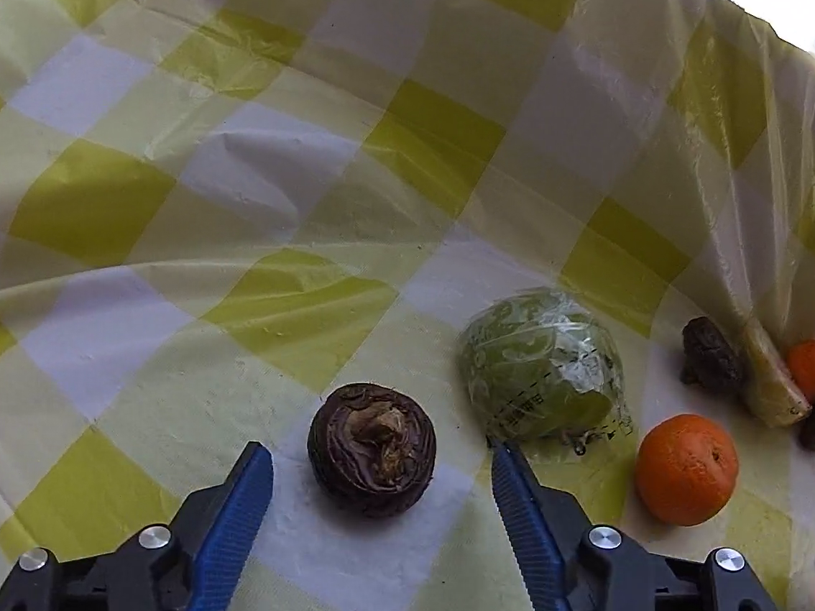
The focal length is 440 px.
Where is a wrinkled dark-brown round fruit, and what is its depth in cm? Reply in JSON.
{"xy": [372, 450], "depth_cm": 11.4}
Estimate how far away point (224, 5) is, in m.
0.18
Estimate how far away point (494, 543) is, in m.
0.12
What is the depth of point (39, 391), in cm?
12.2
